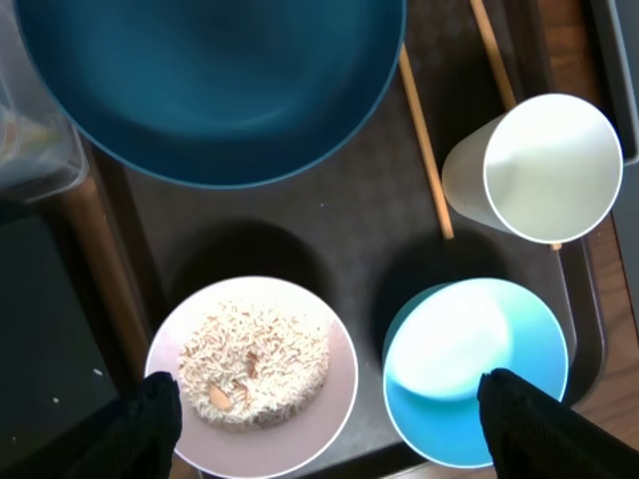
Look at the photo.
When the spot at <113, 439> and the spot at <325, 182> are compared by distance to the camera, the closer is the spot at <113, 439>.
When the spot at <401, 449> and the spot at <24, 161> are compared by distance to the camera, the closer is the spot at <24, 161>.
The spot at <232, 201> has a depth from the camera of 0.282 m.
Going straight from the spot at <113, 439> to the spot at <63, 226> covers 0.238 m.
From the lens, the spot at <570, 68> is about 0.300 m away.
